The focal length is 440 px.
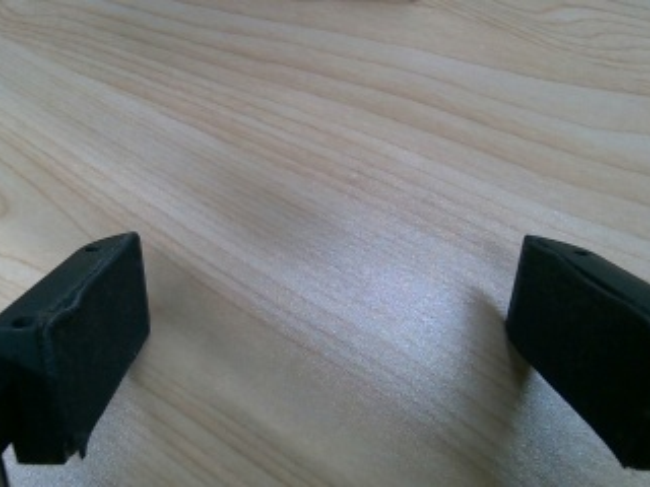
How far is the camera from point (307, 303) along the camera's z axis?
10.4 centimetres

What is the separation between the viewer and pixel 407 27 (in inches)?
5.84

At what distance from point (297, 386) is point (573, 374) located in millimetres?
52

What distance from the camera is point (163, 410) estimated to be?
0.09m

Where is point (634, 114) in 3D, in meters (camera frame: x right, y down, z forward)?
(0.091, -0.038, 0.137)

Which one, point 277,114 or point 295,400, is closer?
point 295,400

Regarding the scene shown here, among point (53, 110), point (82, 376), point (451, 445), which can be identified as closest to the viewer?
point (82, 376)

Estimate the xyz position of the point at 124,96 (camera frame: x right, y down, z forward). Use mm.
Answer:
(-60, -44, 128)

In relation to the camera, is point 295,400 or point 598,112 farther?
point 598,112

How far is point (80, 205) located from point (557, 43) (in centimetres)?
15.5

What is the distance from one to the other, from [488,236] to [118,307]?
0.289 feet

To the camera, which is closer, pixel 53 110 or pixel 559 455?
pixel 559 455

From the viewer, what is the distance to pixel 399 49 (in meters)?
0.14

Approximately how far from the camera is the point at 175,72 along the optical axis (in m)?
0.13

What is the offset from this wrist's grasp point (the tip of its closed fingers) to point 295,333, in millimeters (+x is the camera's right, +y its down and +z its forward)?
(-7, 14, -12)

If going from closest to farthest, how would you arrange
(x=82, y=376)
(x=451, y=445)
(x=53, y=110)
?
(x=82, y=376) → (x=451, y=445) → (x=53, y=110)

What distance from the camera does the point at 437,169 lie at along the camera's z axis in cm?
12.3

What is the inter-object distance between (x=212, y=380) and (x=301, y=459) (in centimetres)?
2.5

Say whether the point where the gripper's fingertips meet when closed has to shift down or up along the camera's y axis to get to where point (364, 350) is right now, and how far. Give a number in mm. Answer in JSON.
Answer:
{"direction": "down", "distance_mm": 17}

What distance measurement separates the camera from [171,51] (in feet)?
0.45

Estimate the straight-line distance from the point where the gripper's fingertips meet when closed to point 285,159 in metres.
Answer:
0.03

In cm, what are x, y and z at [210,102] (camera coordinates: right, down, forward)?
(-3.4, -4.2, 12.9)

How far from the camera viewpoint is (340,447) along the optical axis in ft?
0.30

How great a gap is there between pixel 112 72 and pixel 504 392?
0.14m

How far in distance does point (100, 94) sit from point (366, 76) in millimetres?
81

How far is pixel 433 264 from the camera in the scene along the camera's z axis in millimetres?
110

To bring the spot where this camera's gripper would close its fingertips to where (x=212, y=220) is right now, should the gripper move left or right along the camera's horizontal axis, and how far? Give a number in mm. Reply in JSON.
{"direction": "left", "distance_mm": 29}
